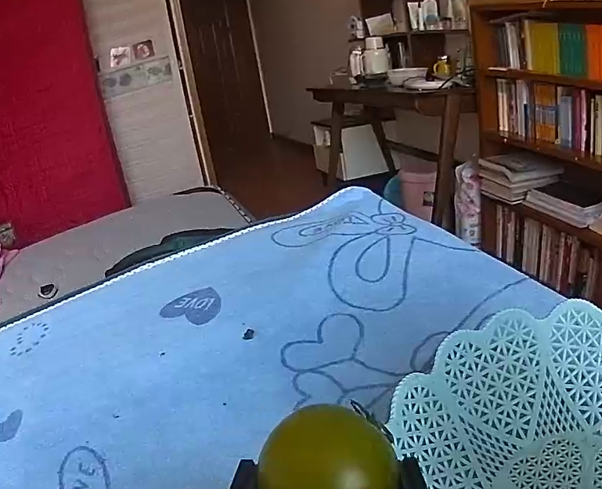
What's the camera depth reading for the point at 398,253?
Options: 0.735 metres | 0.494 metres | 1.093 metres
0.494 metres
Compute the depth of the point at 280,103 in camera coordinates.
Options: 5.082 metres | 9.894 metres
5.082 metres
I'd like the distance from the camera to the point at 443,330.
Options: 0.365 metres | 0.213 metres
0.365 metres
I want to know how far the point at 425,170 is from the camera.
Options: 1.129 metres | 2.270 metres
2.270 metres
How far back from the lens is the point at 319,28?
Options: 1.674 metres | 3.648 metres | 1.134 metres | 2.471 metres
3.648 metres
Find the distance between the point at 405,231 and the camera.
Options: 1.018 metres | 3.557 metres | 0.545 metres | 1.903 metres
0.545 metres
